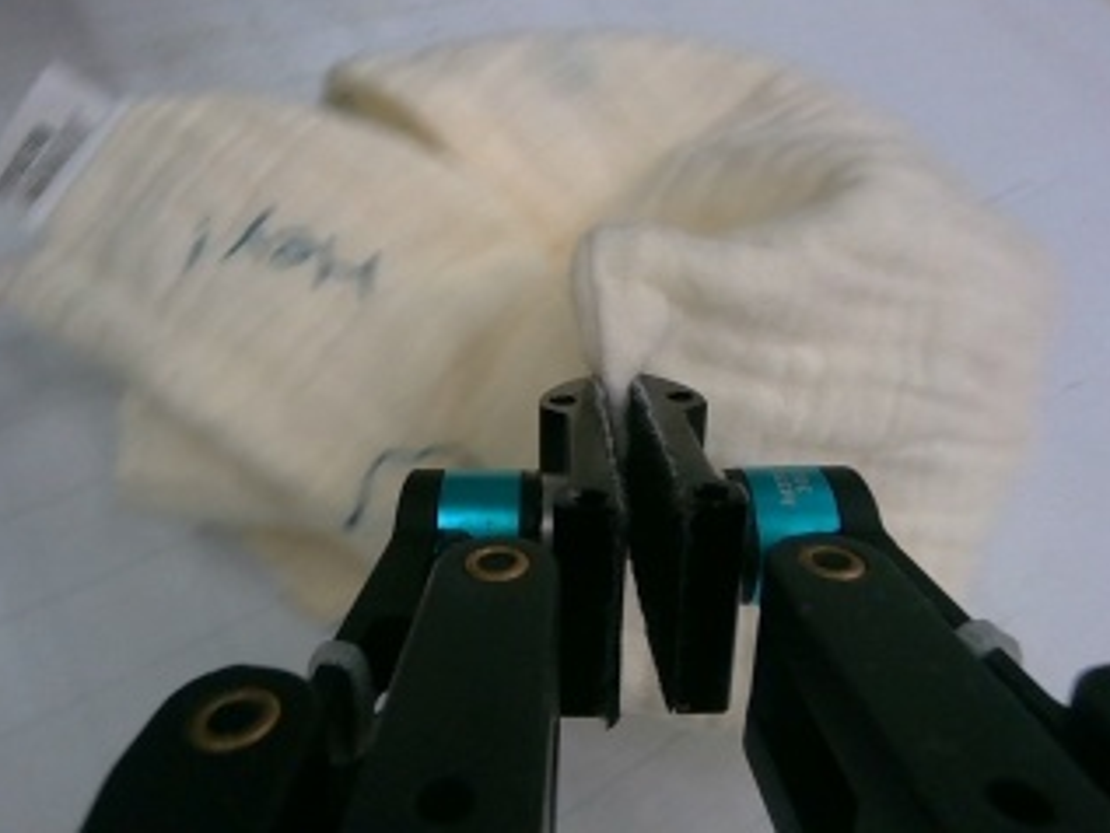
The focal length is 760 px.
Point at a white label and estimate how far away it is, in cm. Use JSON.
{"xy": [64, 120], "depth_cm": 14.1}
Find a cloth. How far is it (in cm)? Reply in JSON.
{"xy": [555, 208], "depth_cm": 13.8}
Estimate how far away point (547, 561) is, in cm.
6.9
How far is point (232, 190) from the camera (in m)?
0.11
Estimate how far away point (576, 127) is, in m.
0.14
